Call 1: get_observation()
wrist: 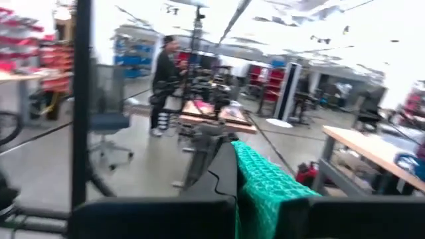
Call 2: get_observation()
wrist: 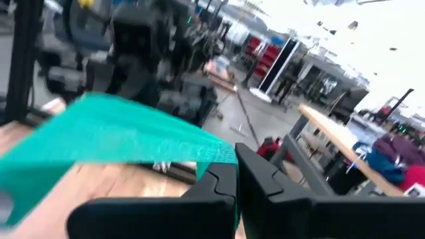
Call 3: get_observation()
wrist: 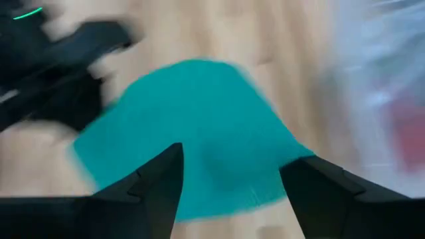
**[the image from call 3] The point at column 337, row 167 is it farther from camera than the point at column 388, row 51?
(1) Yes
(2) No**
(2) No

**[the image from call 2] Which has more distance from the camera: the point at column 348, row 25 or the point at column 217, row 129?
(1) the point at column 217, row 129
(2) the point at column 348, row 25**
(2) the point at column 348, row 25

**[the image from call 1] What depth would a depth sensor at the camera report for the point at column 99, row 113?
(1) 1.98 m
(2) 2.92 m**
(2) 2.92 m

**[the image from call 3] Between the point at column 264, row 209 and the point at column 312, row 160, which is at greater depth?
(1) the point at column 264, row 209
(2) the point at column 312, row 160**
(1) the point at column 264, row 209

